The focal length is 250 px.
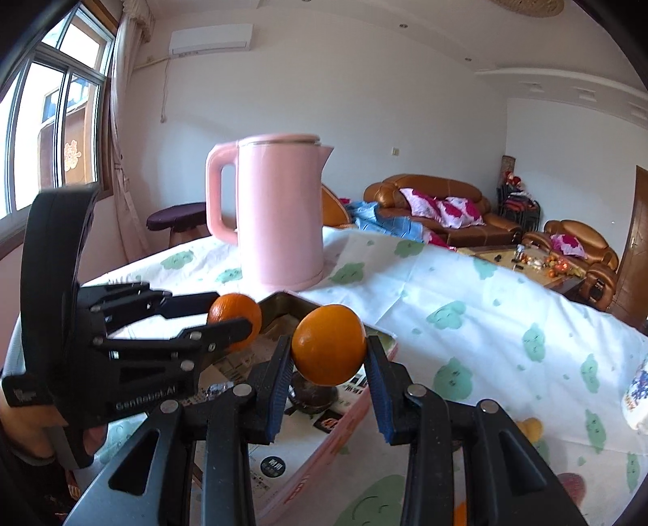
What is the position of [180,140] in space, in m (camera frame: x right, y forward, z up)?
(-1.370, 1.754, 1.292)

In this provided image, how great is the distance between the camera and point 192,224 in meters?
1.714

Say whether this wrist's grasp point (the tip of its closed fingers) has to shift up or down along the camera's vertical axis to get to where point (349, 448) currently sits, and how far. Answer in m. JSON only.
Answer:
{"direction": "down", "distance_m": 0.097}

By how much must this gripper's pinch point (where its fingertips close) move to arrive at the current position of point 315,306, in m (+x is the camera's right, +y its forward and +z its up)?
(-0.013, 0.139, 0.006)

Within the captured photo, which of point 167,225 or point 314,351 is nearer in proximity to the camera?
point 314,351

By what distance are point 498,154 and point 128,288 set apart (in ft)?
15.897

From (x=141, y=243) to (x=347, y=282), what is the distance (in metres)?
2.216

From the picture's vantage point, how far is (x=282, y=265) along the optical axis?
35.6 cm

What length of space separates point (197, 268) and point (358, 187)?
8.182 feet

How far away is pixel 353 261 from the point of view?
0.427 m

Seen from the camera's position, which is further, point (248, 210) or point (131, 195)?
point (131, 195)

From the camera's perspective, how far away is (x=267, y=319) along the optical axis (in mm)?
285

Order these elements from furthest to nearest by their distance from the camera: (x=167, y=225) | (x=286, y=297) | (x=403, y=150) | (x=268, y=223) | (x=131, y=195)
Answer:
(x=403, y=150)
(x=131, y=195)
(x=167, y=225)
(x=268, y=223)
(x=286, y=297)

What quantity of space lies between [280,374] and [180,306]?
0.124 metres

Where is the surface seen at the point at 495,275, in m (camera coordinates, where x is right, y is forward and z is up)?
(0.262, 0.322, 0.005)

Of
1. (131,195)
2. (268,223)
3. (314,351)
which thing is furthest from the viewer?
(131,195)

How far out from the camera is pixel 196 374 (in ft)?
0.350

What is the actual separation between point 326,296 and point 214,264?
0.230 metres

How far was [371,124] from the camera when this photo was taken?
2.350m

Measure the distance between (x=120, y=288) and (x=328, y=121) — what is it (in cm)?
262.5

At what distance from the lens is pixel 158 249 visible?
6.527 feet

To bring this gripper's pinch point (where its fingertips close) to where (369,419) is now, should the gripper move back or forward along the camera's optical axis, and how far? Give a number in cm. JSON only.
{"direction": "forward", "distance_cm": 5.8}

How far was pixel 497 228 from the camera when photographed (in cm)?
255.8

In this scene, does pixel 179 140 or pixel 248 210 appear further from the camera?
pixel 179 140

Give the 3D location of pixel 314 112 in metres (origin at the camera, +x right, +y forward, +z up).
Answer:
(-0.130, 2.106, 1.677)

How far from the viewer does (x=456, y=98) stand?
2498mm

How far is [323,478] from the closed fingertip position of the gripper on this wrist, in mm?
109
